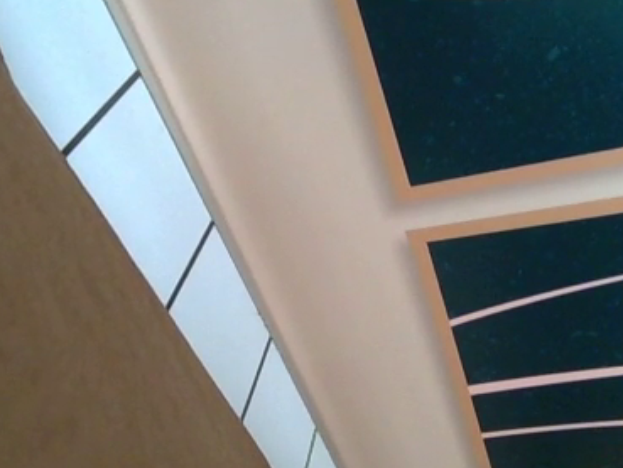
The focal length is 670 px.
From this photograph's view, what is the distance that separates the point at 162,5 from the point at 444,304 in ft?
0.87

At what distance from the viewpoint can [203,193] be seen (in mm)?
404

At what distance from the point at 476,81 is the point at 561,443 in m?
0.31

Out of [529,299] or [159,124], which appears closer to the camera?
[159,124]

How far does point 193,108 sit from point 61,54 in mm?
107

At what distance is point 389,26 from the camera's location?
36.3 centimetres

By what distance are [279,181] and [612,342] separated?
0.814 ft

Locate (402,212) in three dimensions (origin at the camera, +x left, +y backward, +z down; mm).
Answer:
(-57, -430, -13)

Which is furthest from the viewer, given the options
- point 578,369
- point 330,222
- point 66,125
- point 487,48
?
point 578,369

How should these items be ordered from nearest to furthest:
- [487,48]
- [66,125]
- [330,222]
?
[66,125]
[487,48]
[330,222]

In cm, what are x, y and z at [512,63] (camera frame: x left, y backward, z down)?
(-10.4, -36.4, -8.8)

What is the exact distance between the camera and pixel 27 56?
0.28 m

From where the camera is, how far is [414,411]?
539mm

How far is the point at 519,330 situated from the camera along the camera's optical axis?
470mm

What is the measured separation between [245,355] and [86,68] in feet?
0.66

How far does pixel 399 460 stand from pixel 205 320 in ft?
0.93

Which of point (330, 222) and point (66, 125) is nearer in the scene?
point (66, 125)

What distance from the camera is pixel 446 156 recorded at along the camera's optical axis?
0.40 m

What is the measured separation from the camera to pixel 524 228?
1.384 ft

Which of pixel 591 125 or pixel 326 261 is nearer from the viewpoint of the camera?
pixel 591 125

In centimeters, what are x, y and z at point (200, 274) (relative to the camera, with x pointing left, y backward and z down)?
(6.5, -38.4, 2.4)

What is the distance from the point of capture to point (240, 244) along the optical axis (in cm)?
44.1

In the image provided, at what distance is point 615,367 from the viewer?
0.47 m
